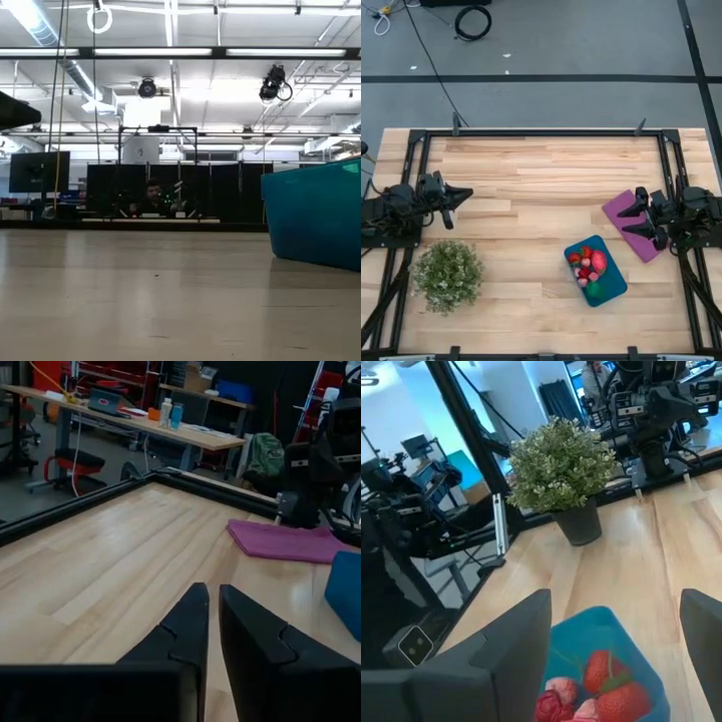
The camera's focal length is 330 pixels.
How does the arm need to move the fingertips, in the gripper frame, to reach the tupperware @ (x=593, y=652)? Measure in centimetres. Roughly is fine. Use signs: + is right and up and forward.
-1, -14, +14
